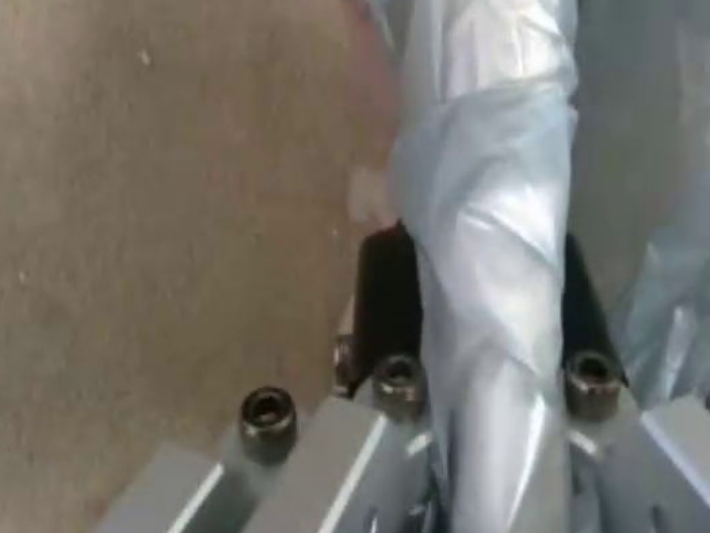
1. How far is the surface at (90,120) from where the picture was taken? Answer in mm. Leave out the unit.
314
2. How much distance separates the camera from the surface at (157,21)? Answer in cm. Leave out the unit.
33.1
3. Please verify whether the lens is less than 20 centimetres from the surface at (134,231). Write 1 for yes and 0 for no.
0
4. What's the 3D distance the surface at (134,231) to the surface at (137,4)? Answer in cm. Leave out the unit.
8.9
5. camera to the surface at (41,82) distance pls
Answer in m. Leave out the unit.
0.316
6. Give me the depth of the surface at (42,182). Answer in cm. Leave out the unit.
30.5
